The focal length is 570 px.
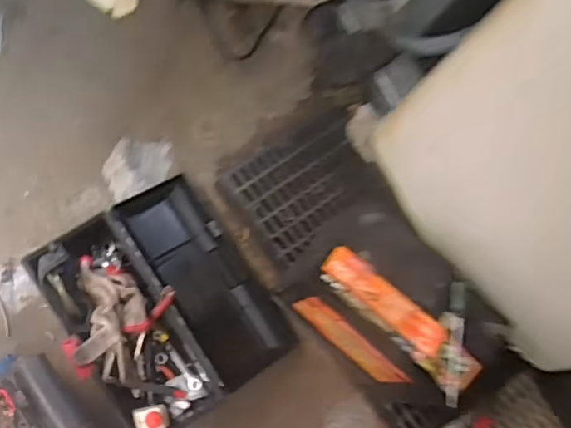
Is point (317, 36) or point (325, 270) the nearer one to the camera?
point (325, 270)

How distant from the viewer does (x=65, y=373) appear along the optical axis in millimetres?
901

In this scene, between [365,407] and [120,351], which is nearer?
[120,351]

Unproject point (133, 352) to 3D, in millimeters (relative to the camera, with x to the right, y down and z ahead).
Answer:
(-254, 233, 913)

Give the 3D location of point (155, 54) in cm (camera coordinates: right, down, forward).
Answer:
(-26.1, -30.6, 115.4)

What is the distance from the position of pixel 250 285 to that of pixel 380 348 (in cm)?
26.2

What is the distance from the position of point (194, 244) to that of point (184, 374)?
0.241 meters

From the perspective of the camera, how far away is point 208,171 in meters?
1.117

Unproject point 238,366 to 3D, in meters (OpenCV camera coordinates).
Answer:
(-0.087, 0.282, 1.034)

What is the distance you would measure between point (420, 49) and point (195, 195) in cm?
50.3

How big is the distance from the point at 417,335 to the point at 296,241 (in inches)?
11.99

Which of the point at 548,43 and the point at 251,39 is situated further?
the point at 251,39

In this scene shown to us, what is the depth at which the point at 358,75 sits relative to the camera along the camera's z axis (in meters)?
1.196

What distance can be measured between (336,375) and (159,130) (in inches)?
22.39

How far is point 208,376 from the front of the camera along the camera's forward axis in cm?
92.9

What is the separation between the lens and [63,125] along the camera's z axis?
1056 millimetres

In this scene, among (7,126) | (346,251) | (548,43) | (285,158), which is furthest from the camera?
(285,158)

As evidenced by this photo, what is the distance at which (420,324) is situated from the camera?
2.931 feet

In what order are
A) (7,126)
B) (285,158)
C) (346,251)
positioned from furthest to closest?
(285,158) → (7,126) → (346,251)

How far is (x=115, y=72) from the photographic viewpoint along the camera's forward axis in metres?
1.123

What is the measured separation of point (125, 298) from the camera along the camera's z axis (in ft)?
2.878

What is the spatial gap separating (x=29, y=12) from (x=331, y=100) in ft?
1.985

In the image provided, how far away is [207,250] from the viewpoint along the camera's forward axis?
3.458 feet
